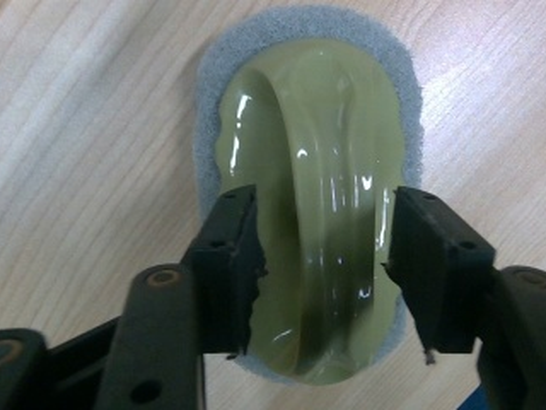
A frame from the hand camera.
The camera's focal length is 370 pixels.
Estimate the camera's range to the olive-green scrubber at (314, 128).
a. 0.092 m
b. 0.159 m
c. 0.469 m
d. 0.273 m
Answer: a
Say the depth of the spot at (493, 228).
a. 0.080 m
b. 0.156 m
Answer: b
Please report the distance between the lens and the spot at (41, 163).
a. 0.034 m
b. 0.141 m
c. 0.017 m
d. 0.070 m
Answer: b
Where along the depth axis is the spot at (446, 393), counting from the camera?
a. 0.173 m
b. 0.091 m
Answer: a
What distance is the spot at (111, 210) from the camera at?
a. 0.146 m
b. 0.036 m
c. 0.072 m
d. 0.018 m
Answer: a
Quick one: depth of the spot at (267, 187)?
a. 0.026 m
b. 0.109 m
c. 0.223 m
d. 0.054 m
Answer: b
